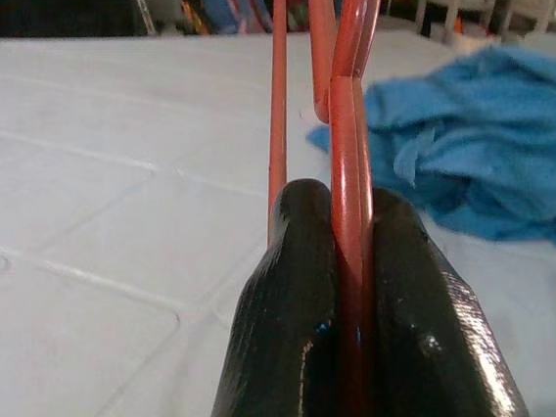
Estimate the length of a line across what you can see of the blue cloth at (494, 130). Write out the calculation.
Actual size ≈ 13.2 cm
Edge pixels: (486, 237), (501, 47)
Size in the image = √((501 − 486)² + (237 − 47)²) = 191 px
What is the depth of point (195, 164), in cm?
32.7
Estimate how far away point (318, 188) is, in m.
0.088
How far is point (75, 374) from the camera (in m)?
0.172
